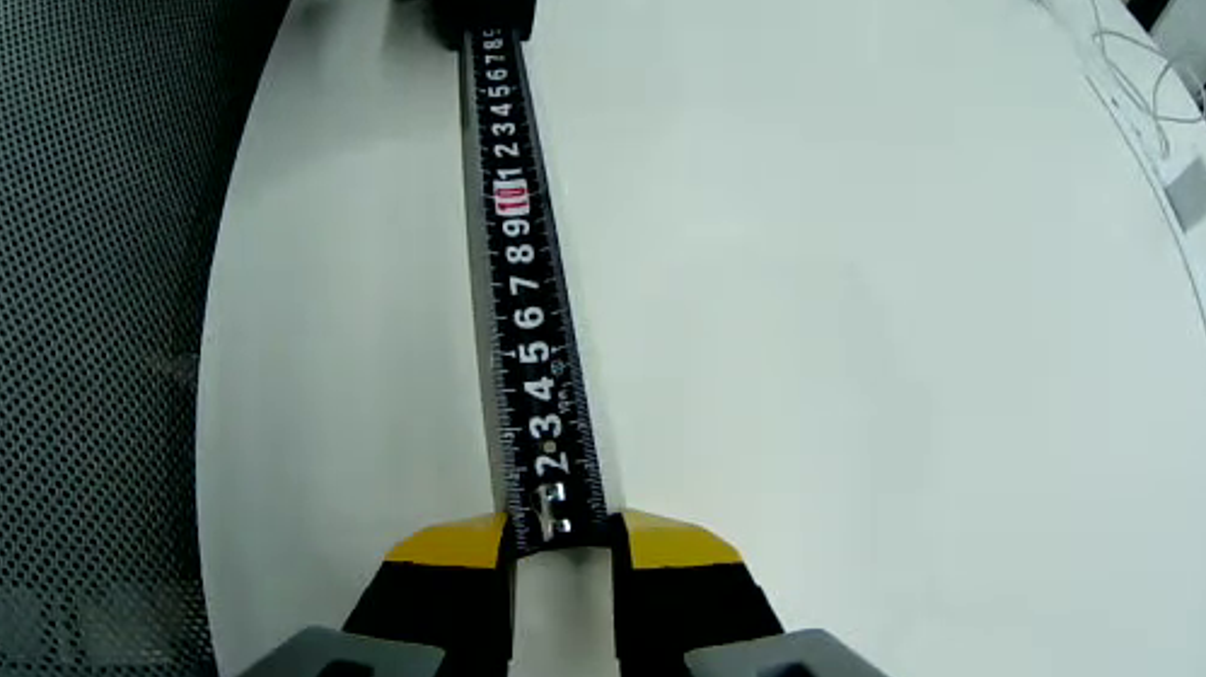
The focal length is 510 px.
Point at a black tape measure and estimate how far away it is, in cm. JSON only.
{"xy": [547, 484], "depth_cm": 11.8}
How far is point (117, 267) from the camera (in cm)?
14.4
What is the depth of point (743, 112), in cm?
18.4
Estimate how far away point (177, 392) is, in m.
0.156
